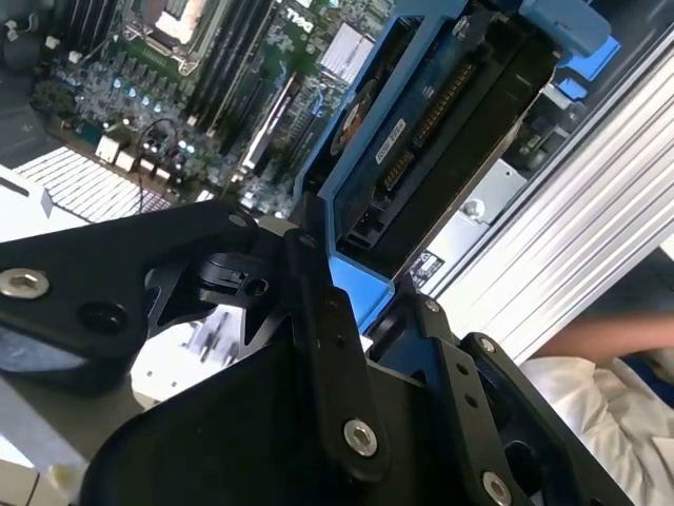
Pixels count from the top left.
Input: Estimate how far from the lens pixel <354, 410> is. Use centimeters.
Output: 6.9 cm, roughly.
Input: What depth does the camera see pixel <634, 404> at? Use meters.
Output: Roughly 0.711 m.
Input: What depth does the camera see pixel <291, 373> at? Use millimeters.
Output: Somewhere near 80 mm.
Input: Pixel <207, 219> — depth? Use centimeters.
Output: 10.0 cm, roughly.
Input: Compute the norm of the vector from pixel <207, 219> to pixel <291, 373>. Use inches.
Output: Looks like 1.7 in.
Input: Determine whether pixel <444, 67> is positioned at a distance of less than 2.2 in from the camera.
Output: no
